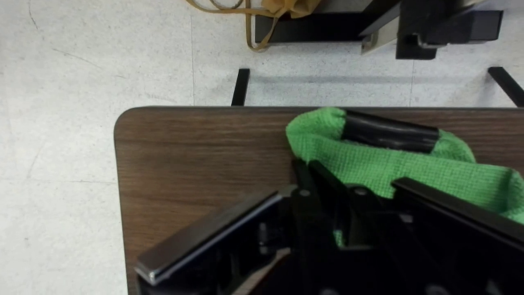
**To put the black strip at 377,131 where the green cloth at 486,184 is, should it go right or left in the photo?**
right

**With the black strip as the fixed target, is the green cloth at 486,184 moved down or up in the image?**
up

